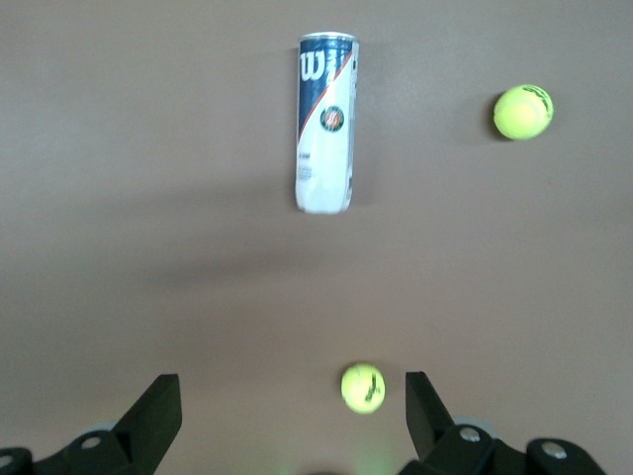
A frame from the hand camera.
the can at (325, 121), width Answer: 6.9 cm
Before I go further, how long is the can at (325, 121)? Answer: 21.3 cm
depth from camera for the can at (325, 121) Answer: 45.5 cm
